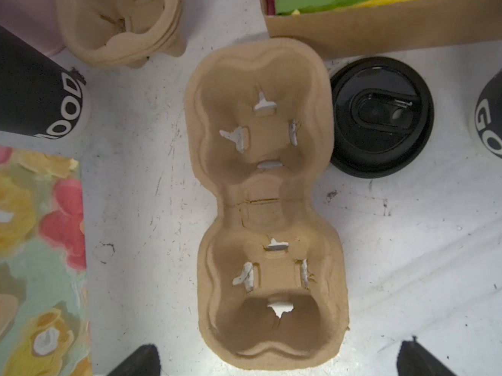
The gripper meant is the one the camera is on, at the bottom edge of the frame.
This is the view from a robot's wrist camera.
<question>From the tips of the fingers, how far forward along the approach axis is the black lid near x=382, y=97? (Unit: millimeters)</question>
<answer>144 mm</answer>
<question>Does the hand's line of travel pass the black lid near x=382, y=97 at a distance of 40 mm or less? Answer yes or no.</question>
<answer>No</answer>
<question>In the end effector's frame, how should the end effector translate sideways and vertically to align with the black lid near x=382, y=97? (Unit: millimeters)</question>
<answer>Right by 82 mm, up by 73 mm</answer>
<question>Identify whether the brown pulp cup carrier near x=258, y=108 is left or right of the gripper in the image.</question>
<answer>Left</answer>
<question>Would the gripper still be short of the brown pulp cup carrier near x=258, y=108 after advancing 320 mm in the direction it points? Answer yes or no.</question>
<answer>No</answer>
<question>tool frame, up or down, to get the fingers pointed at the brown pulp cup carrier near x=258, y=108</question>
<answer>Up</answer>
